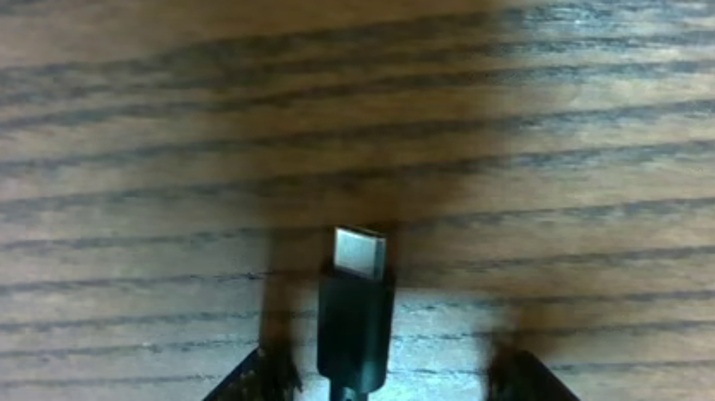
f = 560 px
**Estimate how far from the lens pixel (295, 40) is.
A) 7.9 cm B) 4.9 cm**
A

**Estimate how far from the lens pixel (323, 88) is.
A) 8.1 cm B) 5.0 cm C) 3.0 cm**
A

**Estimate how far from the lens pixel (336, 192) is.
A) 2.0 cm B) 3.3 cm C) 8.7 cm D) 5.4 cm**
C

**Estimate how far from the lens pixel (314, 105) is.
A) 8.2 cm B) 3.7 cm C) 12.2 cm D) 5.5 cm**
A

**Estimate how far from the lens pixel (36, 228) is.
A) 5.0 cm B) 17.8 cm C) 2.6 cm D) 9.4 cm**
D

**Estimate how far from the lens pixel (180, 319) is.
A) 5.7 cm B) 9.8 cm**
B

